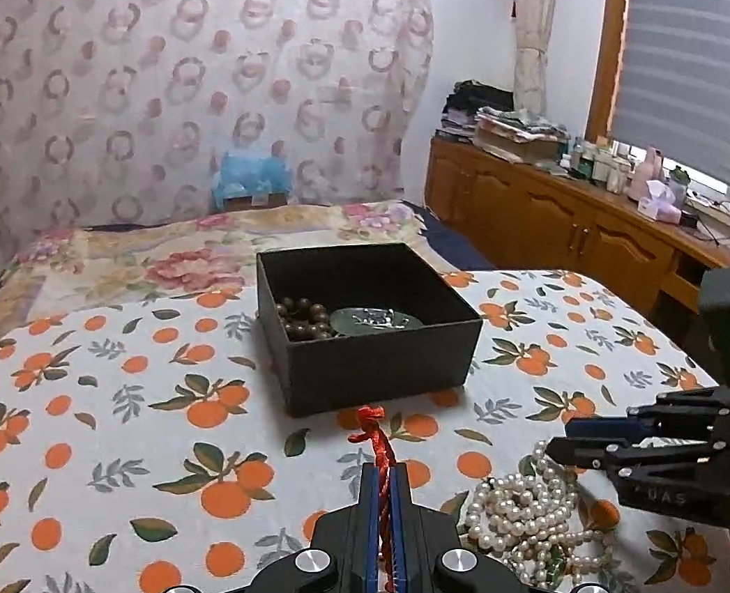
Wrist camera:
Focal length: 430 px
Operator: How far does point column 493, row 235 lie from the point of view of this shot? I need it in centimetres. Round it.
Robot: Along the camera's viewing axis, point column 493, row 235 is 194 centimetres out.
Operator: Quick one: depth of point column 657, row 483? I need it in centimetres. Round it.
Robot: Point column 657, row 483 sits 15 centimetres from the camera.
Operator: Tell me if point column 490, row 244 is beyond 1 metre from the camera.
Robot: Yes.
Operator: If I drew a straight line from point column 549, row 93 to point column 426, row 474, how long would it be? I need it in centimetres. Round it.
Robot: The distance of point column 549, row 93 from point column 426, row 474 is about 230 centimetres.
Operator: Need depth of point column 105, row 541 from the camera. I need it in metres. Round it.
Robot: From where the picture was taken, point column 105, row 541 is about 0.16 metres away.
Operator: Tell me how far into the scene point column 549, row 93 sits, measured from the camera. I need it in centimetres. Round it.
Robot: The distance from the camera to point column 549, row 93 is 195 centimetres.
